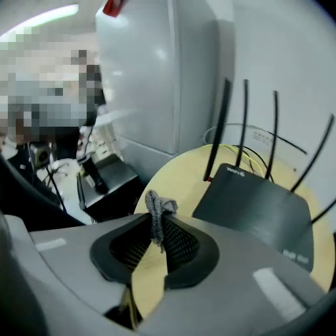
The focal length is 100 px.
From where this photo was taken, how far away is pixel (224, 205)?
14.1 cm or so.

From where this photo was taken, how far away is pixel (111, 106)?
46.1 cm or so.

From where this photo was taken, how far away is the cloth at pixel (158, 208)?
10.6 cm or so.

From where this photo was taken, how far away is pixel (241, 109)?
35.6 cm or so.

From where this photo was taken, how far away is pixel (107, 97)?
44.3 cm or so.

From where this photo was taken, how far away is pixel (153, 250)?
13.1 cm or so.

